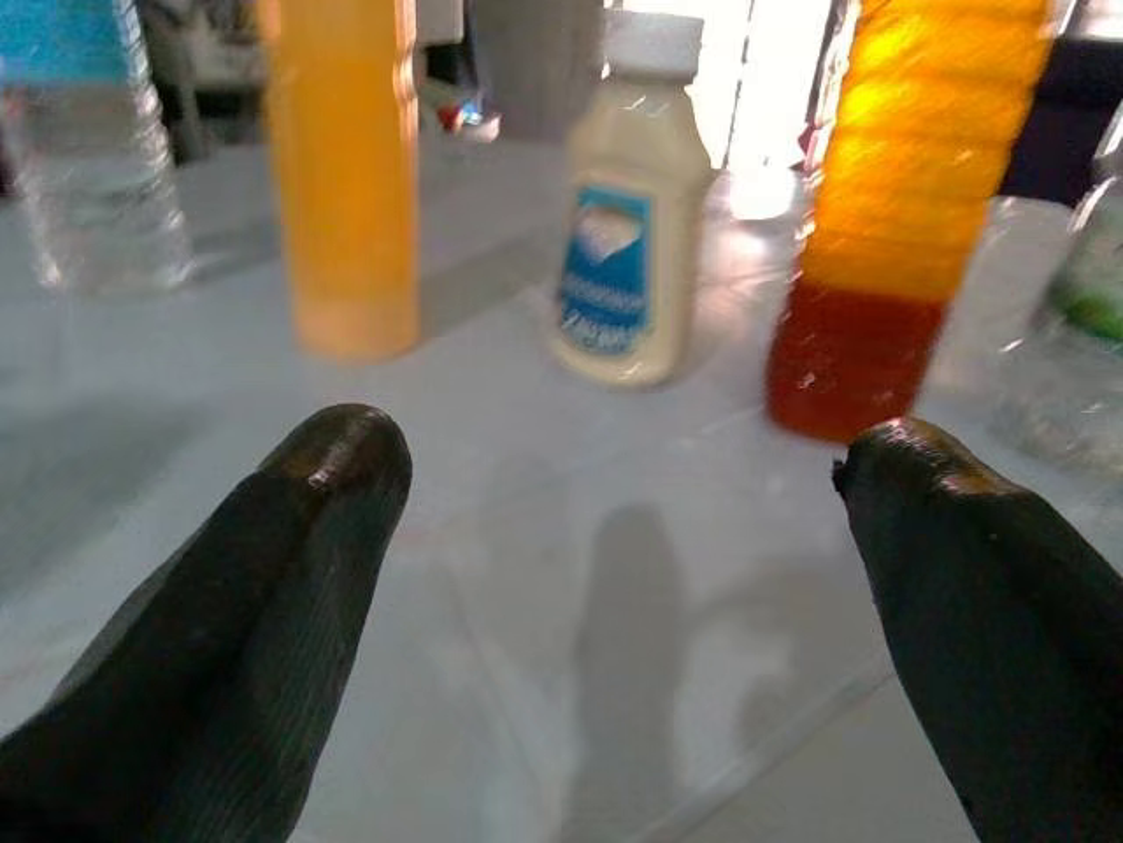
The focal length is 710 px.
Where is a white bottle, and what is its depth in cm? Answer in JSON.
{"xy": [637, 153], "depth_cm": 24.5}
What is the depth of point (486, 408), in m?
0.263
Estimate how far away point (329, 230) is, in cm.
26.5
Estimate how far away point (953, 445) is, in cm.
8.8
